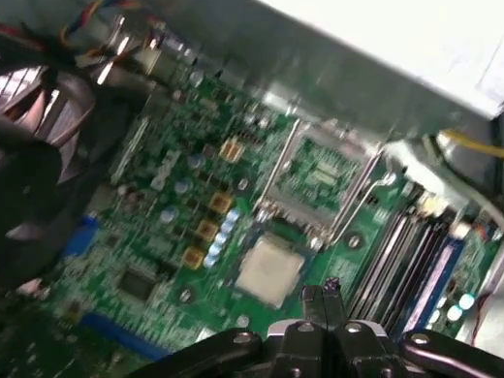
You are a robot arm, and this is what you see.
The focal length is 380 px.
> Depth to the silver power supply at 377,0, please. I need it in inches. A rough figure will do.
About 4 in.
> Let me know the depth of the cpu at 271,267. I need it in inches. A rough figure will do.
I'd estimate 9 in.
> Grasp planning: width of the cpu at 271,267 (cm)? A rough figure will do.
Approximately 4 cm.
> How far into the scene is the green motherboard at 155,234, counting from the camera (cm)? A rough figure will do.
Looks like 23 cm.
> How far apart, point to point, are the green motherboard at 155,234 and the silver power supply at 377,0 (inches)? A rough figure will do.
Approximately 8 in.
